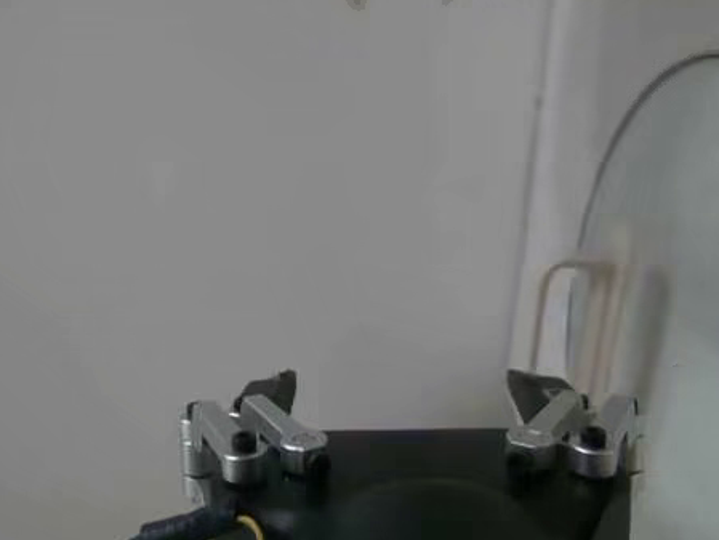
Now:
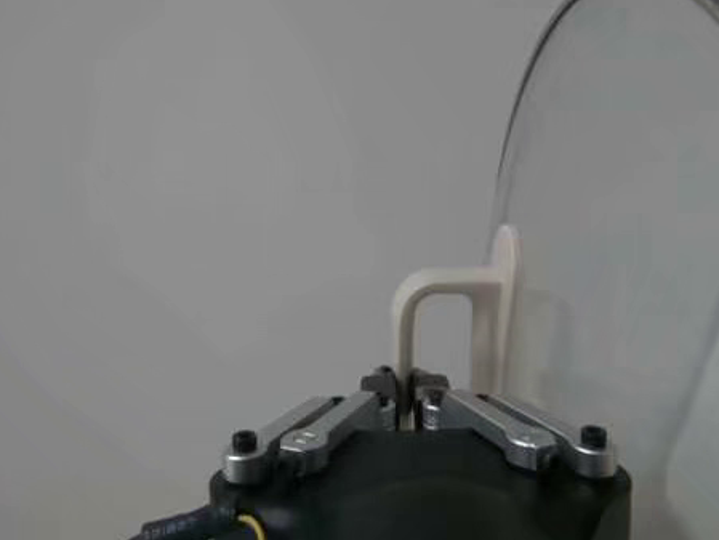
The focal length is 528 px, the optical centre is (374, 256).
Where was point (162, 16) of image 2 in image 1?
[56, 46]
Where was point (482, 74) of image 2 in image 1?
[296, 59]
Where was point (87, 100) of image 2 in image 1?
[9, 116]
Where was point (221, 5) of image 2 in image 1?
[98, 32]
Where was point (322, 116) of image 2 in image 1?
[184, 106]
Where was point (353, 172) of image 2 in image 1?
[213, 147]
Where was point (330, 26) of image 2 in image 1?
[179, 38]
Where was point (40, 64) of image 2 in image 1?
out of view
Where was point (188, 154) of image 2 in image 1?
[89, 149]
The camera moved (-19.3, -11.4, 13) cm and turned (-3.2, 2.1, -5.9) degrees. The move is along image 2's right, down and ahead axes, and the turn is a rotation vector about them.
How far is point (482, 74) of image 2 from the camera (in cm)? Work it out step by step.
Same point in image 1: (296, 59)
Lens distortion: small
Corrected for the turn = (296, 59) rotated by (3.2, -2.1, 5.9) degrees = (297, 15)
Shift in x = 297 - 482 = -185 px
Pixels from centre = 297 - 374 = -77 px
Depth = (focal length · move right - pixels from centre · move ahead) / shift = (528 · (-19.3) - (-77) · 13) / (-185) = (-10190.4 - (-1001)) / (-185) = -9189.4 / (-185) = 49.7 cm
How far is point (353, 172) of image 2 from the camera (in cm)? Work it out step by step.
Same point in image 1: (213, 147)
Lens distortion: small
Corrected for the turn = (213, 147) rotated by (3.2, -2.1, 5.9) degrees = (203, 97)
Shift in x = 203 - 353 = -150 px
Pixels from centre = 203 - 374 = -171 px
Depth = (focal length · move right - pixels from centre · move ahead) / shift = (528 · (-19.3) - (-171) · 13) / (-150) = (-10190.4 - (-2223)) / (-150) = -7967.4 / (-150) = 53.1 cm
